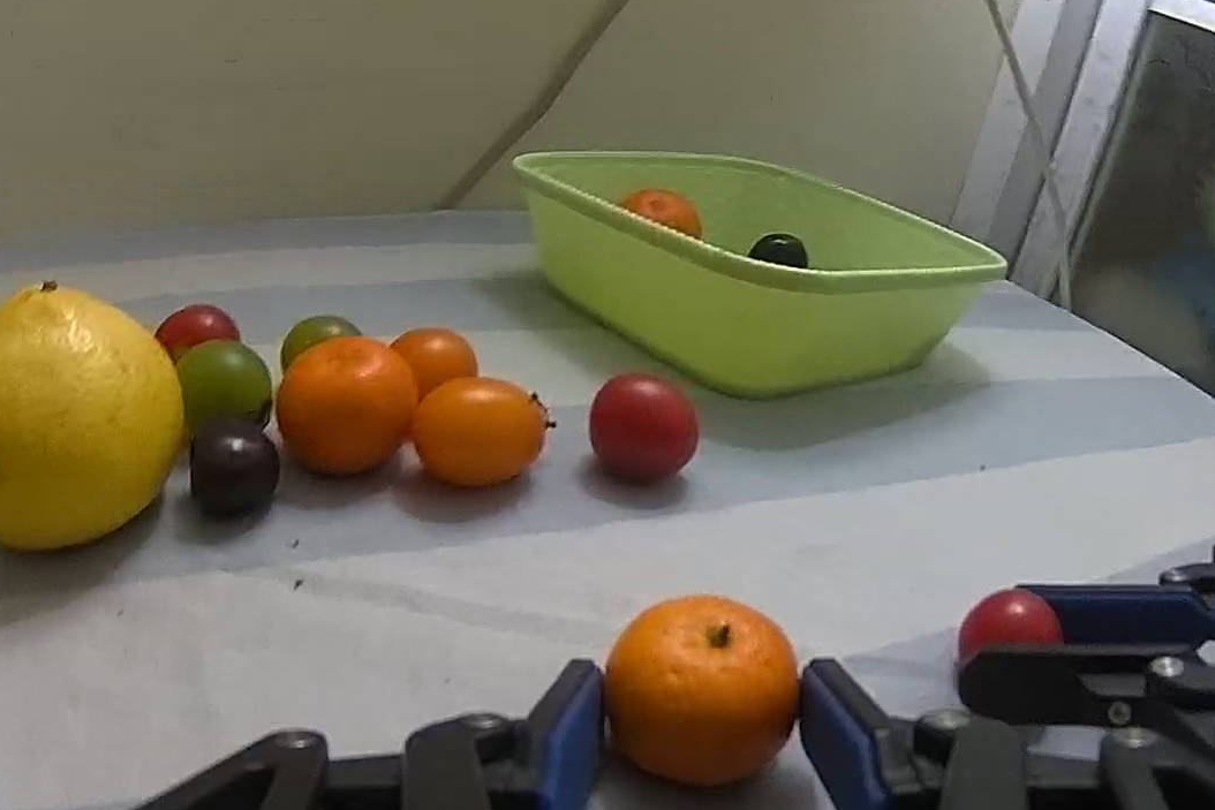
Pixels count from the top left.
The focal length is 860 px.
<question>Can the hand, opened 0.02 metres, get around the lone red tomato at (644, 424)?</question>
<answer>no</answer>
<question>If you measured from the camera, would the orange tangerine at (701, 687) or the lone red tomato at (644, 424) be closer?</question>
<answer>the orange tangerine</answer>
<question>Which is the closer of the two, the big yellow citrus at (58, 418) or the green basket at (754, 265)?</question>
<answer>the big yellow citrus</answer>
